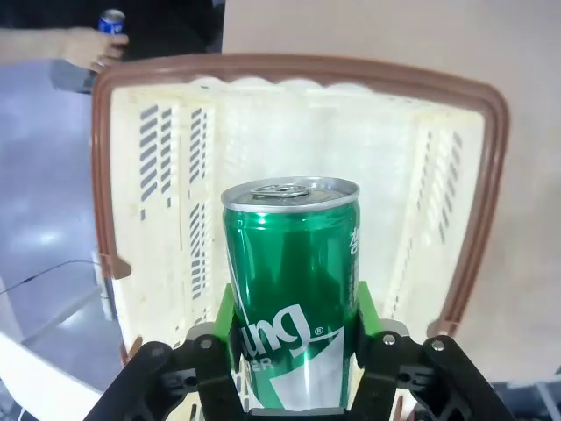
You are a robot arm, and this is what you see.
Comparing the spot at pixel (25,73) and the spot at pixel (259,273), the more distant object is the spot at pixel (25,73).
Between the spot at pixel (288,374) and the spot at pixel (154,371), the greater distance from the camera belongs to the spot at pixel (288,374).
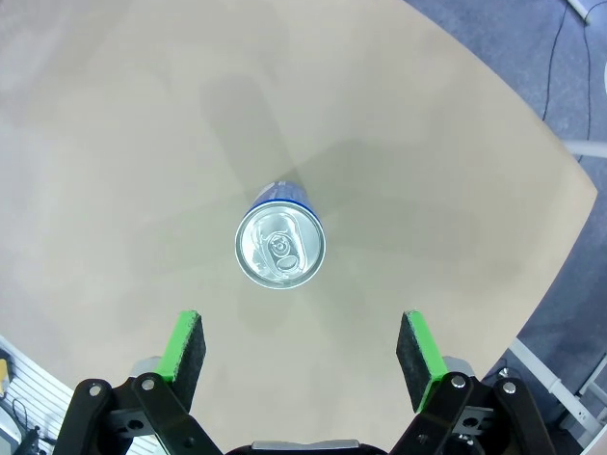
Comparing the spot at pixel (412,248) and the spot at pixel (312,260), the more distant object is the spot at pixel (412,248).
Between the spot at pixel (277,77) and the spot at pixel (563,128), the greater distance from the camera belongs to the spot at pixel (563,128).
